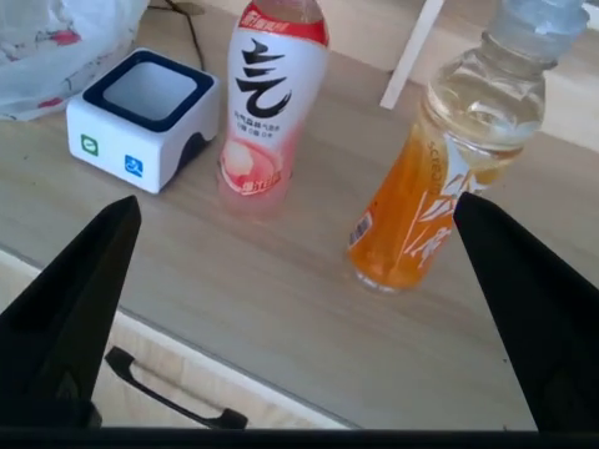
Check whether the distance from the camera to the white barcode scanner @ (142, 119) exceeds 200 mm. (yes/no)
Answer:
Yes.
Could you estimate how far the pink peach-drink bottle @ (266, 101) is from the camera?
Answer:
268 mm.
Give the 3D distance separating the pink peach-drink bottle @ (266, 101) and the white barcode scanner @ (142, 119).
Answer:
128 mm.
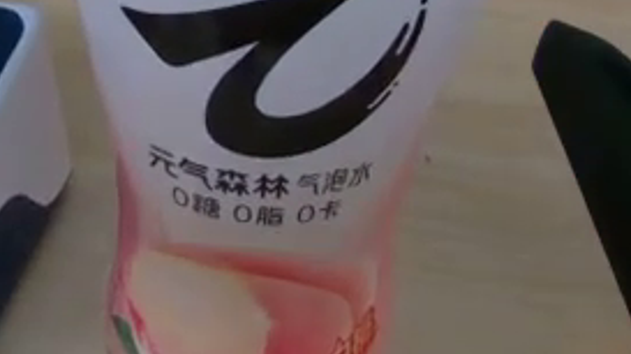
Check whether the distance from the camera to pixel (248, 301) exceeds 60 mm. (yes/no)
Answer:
Yes.
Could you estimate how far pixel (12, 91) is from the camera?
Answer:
196 mm.
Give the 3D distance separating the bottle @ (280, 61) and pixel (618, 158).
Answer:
47 mm.
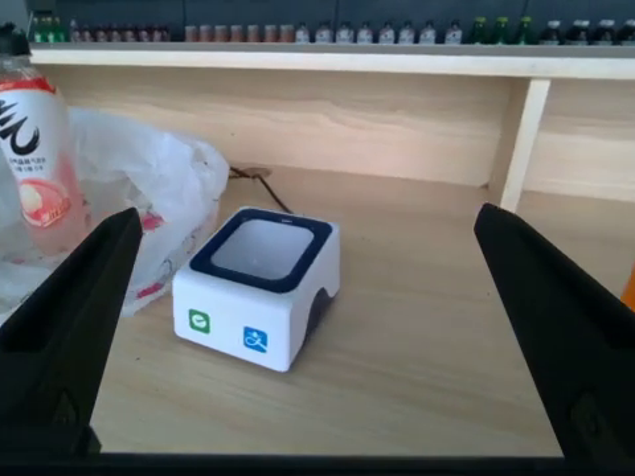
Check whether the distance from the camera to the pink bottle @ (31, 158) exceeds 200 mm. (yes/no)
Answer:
Yes.
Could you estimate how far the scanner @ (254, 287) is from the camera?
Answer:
296 mm.
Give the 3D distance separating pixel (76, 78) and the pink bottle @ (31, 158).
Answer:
393 mm.
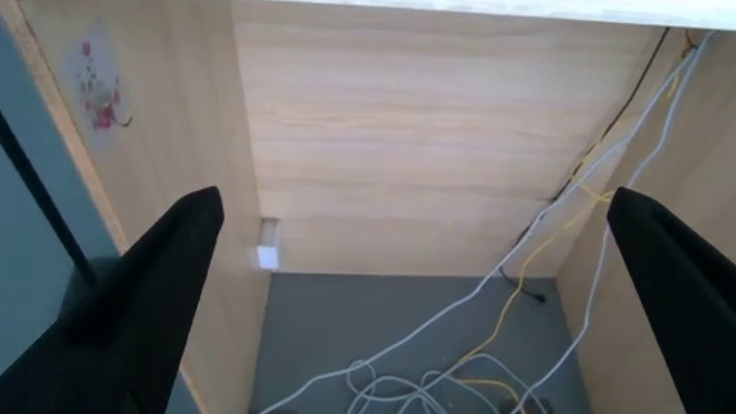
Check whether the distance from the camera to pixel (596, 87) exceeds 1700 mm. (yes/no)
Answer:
No.
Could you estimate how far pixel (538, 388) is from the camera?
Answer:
1116 mm.
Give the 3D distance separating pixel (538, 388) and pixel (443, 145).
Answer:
582 mm.
